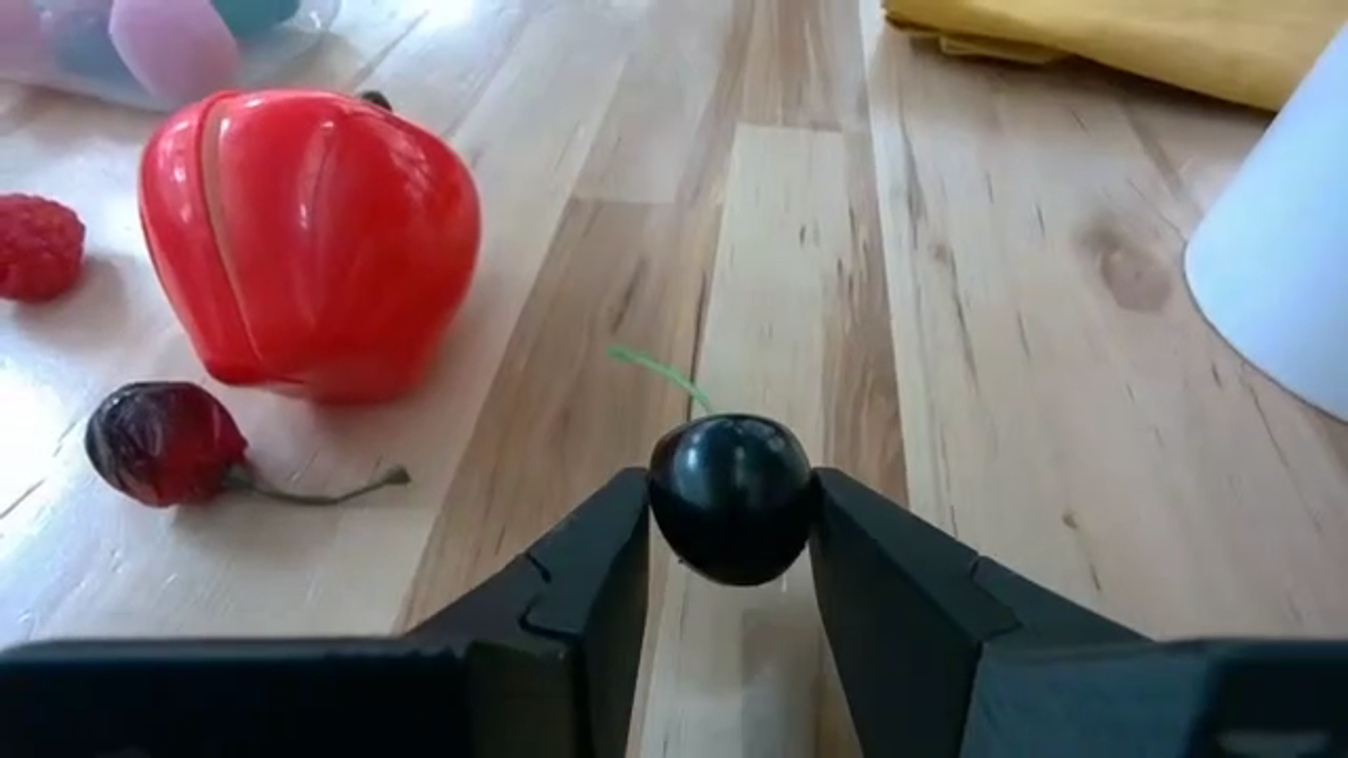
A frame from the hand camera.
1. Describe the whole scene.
A black gripper holds a shiny dark cherry-like fruit with a green stem above a light wooden surface. To the left are a red toy pepper or apple, a dark red cherry-like fruit with a stem, and a raspberry-like object. Pastel shapes, a folded yellow item and a white object sit near the edges.
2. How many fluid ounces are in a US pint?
There are 16 US fluid ounces in a US pint.
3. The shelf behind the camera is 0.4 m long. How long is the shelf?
The shelf is 0.4 m long.
4. Camera-to-dark cherry seen at (729, 500) range? Tell me briefly.
Depth: 0.094 m.
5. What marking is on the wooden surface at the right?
The wood has a brown knot along with dark grain streaks.
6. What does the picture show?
A black gripper holds a dark, round, cherry-like object over a wooden surface with other fruit-like items nearby.
7. Width across the dark cherry seen at (729, 500), please. Tell me briefly.
0.023 m
